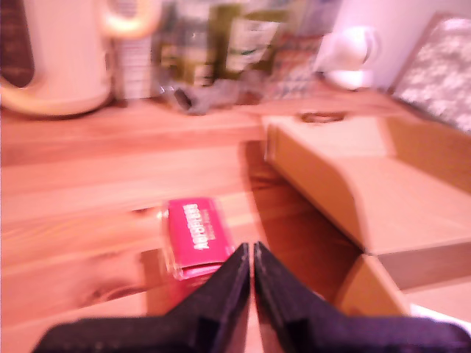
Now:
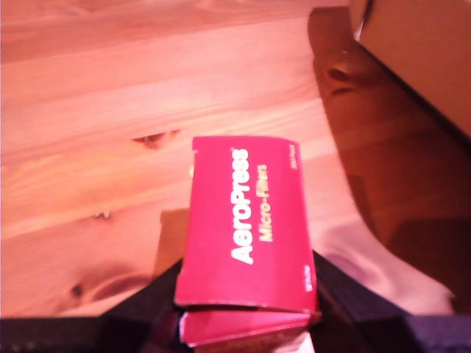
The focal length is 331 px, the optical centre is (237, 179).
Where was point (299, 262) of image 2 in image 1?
moved
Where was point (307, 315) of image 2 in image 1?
moved
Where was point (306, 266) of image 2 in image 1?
moved
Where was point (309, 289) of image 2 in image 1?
moved
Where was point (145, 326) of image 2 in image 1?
on the gripper
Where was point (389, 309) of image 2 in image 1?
on the gripper
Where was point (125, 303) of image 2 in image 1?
on the gripper
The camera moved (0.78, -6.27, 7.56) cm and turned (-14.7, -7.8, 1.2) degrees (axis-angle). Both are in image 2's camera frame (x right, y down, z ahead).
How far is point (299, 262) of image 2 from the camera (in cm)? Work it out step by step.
Same point in image 1: it moved, so can't triangulate
Estimated depth ≈ 9.6 cm
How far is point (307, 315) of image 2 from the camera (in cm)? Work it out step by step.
Same point in image 1: it moved, so can't triangulate
Estimated depth ≈ 8.8 cm
